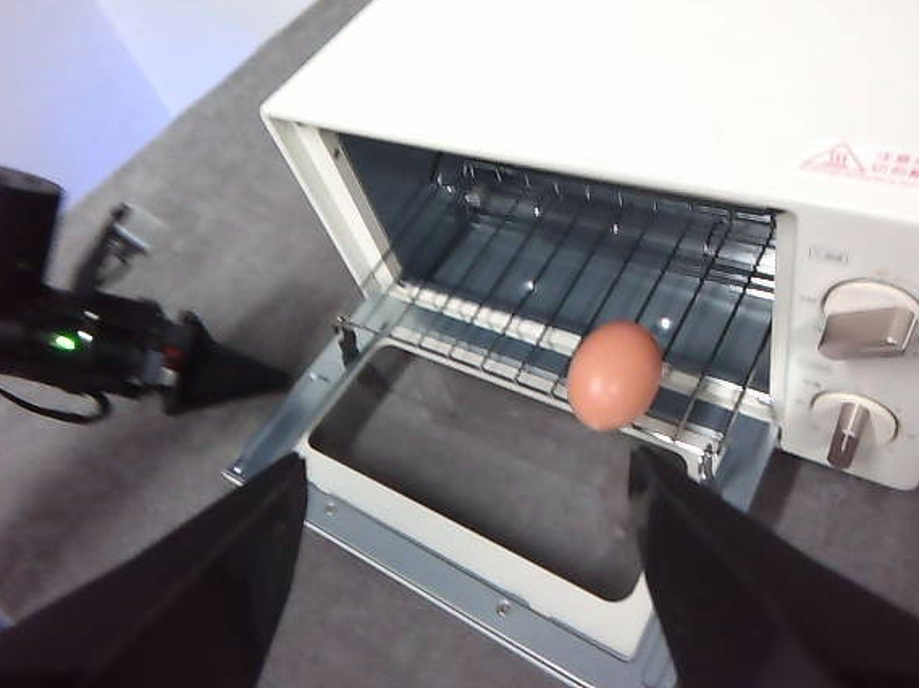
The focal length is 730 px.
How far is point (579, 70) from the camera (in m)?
0.355
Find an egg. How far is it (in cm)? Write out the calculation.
Location: (617, 364)
Edge pixels: (614, 322), (614, 428)
Apparent size = 428 - 322 = 106 px
True size ≈ 5.7 cm
Distance = focal length · true size / apparent size = 730 · 5.7 / 106 = 39.3 cm
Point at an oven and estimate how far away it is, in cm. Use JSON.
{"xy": [530, 162], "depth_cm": 32.6}
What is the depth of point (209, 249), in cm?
68.7
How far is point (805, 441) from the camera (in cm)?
36.7
